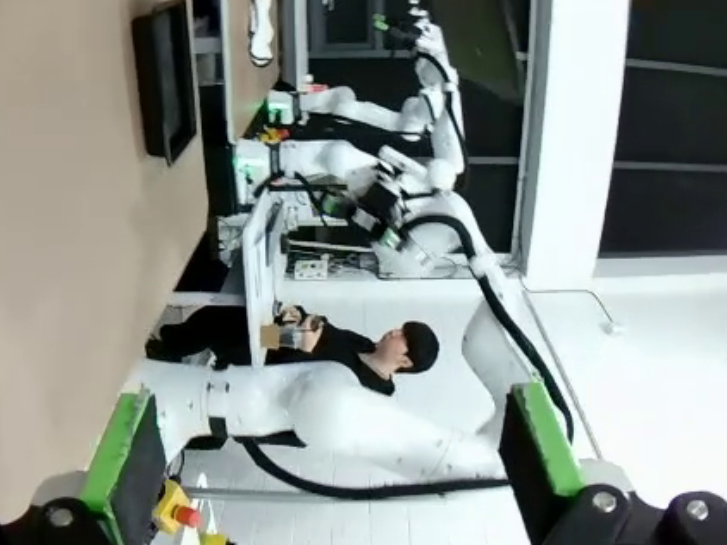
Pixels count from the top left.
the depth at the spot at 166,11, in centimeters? Approximately 67.2 cm
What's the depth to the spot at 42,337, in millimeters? Approximately 434 mm
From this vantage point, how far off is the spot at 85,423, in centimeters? Approximately 51.1 cm
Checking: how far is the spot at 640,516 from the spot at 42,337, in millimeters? Approximately 445 mm
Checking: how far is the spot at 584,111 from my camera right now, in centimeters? Approximately 443.3 cm
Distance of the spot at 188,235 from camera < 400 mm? Nope
